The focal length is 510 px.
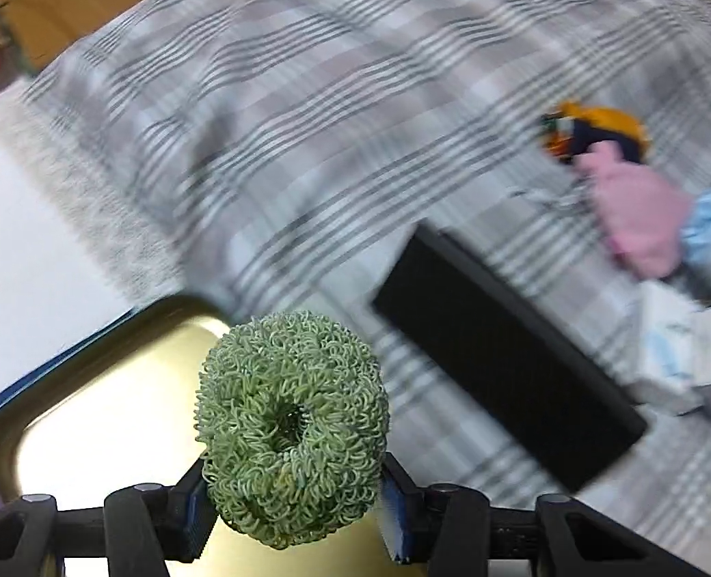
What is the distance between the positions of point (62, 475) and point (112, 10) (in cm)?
141.5

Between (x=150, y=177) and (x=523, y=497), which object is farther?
(x=150, y=177)

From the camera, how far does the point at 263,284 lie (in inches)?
12.33

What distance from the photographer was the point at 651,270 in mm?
297

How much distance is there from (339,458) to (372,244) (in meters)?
0.215

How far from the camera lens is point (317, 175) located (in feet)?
1.088

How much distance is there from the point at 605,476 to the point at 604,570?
0.732 feet

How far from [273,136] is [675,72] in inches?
18.37

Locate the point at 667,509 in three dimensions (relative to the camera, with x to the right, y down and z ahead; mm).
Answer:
(190, 123, 241)

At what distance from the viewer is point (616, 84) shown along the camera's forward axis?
1.383 ft

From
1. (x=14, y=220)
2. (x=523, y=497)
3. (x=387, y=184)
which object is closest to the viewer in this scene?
(x=523, y=497)

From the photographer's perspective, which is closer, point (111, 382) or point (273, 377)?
point (273, 377)

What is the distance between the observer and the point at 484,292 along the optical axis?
0.803 feet

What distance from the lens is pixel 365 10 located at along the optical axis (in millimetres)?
443

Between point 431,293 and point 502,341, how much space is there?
1.76 inches

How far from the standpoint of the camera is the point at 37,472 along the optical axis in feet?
0.902

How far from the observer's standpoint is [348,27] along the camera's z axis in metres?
0.428

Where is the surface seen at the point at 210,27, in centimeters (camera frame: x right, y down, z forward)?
(-13.1, -25.5, 43.2)

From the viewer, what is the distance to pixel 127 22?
1.471 ft

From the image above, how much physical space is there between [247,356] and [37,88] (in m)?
0.549

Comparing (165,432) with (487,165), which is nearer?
(165,432)

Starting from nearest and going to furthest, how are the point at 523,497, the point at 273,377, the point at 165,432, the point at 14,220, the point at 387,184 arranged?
the point at 273,377 < the point at 523,497 < the point at 165,432 < the point at 387,184 < the point at 14,220

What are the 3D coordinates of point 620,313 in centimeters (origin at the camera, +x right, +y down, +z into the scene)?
(17.4, 1.2, 30.3)
